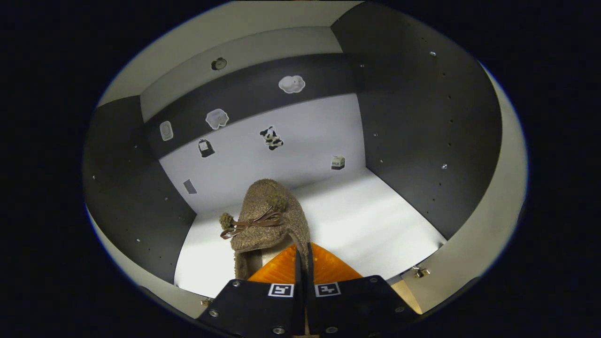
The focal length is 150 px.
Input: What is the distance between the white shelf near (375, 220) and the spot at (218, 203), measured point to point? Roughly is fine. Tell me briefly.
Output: About 37 cm apart.
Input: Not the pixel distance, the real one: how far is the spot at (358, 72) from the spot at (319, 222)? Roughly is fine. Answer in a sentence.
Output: I get 33 cm.
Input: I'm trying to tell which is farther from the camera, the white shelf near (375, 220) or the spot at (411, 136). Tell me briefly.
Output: The white shelf near (375, 220), I'd say.
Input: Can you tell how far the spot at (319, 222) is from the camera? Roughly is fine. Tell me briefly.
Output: 25 cm or so.
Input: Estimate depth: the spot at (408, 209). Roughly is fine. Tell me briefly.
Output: 21 cm.
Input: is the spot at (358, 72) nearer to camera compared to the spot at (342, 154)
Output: yes
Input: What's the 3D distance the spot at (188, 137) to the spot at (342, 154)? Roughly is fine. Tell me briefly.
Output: approx 36 cm
